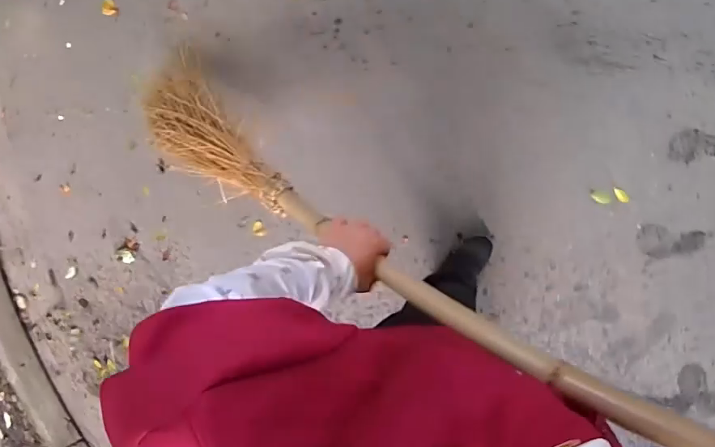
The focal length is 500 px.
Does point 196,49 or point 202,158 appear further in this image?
point 196,49

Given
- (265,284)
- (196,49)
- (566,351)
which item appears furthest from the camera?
(196,49)

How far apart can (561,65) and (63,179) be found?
1791mm

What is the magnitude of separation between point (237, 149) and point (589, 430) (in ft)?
2.84

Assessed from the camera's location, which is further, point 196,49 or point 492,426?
point 196,49

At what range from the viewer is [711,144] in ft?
3.72

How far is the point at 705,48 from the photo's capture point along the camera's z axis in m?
1.11

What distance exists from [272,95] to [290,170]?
0.747 ft

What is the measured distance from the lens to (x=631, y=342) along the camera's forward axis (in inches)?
48.29

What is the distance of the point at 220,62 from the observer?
1.44 m

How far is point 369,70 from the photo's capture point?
1357 millimetres

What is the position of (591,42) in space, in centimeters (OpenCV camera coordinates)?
(63.8, -49.8, 120.1)

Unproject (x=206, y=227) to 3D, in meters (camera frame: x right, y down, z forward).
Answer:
(-0.476, 0.022, 1.516)

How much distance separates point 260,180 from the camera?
2.970ft

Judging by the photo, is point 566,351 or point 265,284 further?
point 566,351

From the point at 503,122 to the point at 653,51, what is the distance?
0.49 metres

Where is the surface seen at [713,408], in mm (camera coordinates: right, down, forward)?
(1048, 623, 1176)

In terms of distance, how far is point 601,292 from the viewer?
123.2 centimetres

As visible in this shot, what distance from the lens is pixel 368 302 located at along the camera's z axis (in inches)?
56.71

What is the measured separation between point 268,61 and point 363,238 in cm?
97.0

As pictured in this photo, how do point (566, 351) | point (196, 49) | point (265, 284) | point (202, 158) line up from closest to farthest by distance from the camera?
1. point (265, 284)
2. point (202, 158)
3. point (566, 351)
4. point (196, 49)

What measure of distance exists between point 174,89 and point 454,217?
0.84 metres

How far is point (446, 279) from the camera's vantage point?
1.23 metres
